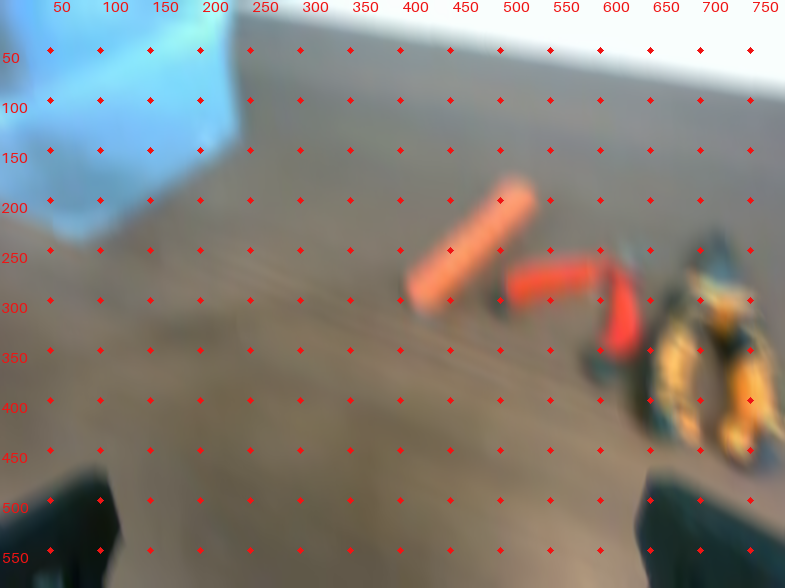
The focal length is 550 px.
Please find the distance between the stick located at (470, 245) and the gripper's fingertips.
0.242 m
